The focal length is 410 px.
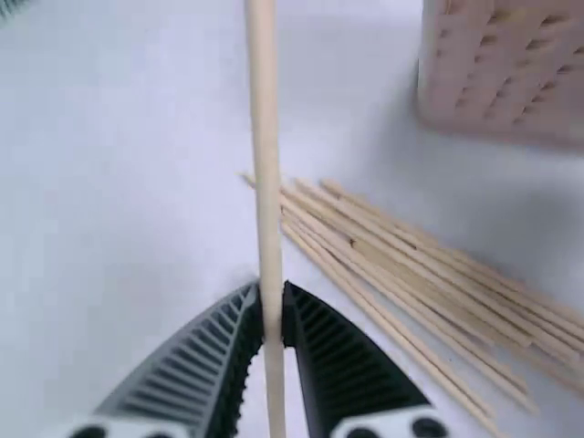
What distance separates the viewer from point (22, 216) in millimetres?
345

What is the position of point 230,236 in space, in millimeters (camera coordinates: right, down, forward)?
(-45, 12, 295)

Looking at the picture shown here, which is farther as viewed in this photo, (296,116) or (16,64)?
(16,64)

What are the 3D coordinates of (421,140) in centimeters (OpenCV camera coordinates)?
(8.2, -5.0, 26.4)

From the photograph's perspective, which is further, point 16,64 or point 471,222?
point 16,64

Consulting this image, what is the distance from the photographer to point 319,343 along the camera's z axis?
10.3 centimetres

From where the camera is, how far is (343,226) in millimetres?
272

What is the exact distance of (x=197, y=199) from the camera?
30.3 cm

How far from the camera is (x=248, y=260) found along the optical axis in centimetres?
29.1

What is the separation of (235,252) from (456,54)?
0.615ft

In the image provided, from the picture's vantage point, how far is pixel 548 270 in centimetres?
24.2

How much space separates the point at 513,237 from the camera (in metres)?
0.248

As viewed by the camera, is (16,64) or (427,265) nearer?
(427,265)

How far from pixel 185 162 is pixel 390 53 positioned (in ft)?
0.534

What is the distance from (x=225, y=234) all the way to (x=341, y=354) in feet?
0.682

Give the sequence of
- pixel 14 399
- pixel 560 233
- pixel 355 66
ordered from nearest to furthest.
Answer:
pixel 560 233 → pixel 355 66 → pixel 14 399

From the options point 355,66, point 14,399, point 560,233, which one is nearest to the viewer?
point 560,233

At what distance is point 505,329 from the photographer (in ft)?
0.804

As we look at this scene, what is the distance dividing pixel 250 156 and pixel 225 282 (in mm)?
92

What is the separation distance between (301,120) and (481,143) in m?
0.116

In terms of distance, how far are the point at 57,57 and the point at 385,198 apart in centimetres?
29.3

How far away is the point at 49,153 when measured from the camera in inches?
13.42

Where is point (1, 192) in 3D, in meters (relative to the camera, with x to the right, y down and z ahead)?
(-0.249, -0.024, 0.352)
